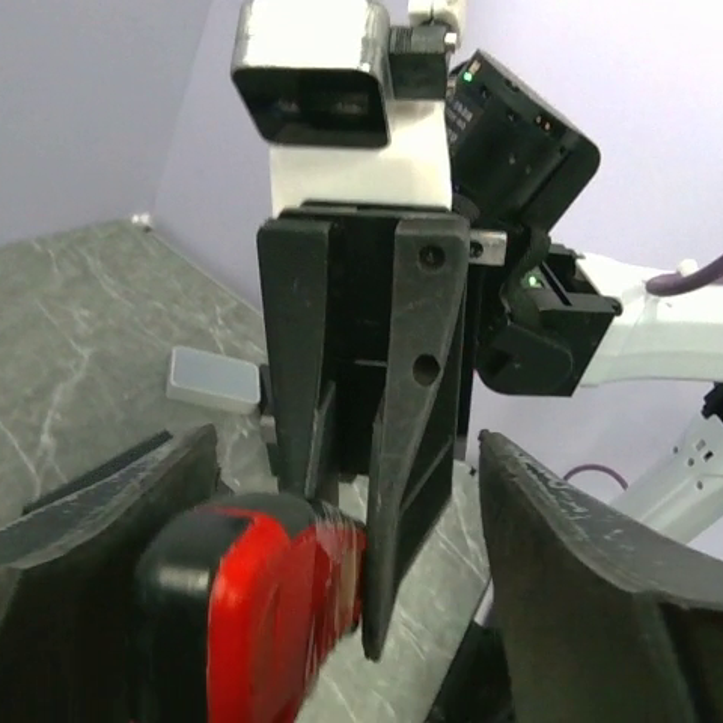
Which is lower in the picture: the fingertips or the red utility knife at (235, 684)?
The red utility knife at (235, 684) is lower in the picture.

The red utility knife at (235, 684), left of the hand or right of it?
Left, judging by the image.

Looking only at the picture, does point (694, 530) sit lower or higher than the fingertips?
Point (694, 530) is lower in the picture.

